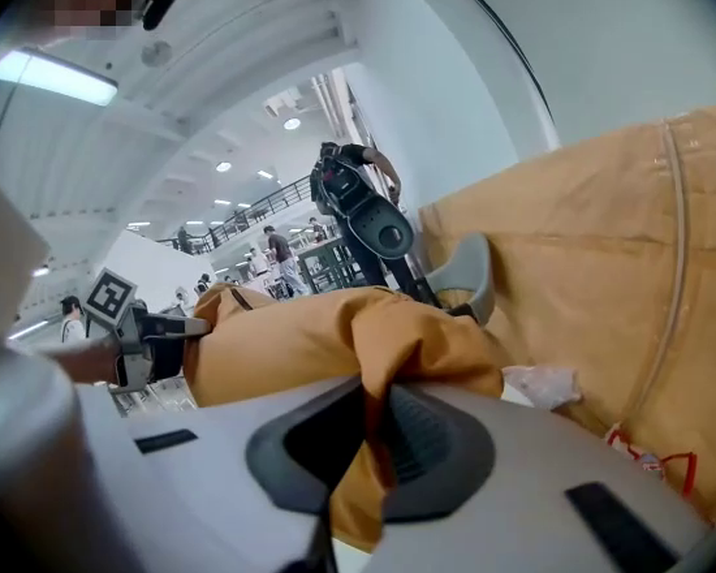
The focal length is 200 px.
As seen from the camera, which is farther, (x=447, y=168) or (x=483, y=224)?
(x=447, y=168)

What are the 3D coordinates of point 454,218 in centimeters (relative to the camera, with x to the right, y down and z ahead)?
(54.3, -38.4, 98.6)

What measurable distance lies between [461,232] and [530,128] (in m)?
0.623

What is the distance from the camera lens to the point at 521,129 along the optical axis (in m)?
0.398

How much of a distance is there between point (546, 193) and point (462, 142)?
0.493 m

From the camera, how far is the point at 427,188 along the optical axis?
1311 mm

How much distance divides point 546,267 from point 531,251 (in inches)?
2.88

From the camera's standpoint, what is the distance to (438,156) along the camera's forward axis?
94.7 centimetres

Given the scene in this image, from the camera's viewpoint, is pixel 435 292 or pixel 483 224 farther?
pixel 435 292

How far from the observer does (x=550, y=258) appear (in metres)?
0.434

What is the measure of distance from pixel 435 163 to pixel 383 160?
1.248 ft

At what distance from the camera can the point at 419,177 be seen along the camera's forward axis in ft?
4.489

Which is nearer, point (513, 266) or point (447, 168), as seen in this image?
point (513, 266)

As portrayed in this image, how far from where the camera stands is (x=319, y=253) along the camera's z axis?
232.0cm

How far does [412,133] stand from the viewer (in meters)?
1.126

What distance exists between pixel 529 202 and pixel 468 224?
1.449ft

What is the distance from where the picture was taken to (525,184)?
0.422 meters

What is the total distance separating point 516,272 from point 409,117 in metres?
1.187

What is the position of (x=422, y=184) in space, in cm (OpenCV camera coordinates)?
(50.0, -80.4, 137.5)

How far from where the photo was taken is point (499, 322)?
85.6cm

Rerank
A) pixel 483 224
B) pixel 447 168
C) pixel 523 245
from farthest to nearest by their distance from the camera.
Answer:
pixel 447 168
pixel 483 224
pixel 523 245

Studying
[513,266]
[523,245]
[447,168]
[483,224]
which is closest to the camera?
[523,245]

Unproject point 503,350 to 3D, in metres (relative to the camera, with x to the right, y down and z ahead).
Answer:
(0.765, 0.353, 0.865)
